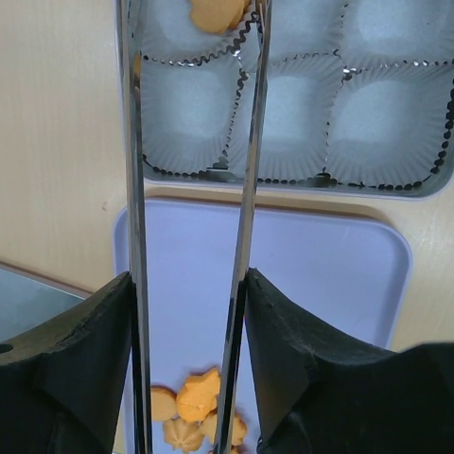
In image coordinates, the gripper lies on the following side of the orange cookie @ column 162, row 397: right.
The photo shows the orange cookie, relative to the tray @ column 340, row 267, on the left.
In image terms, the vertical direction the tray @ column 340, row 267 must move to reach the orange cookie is down.
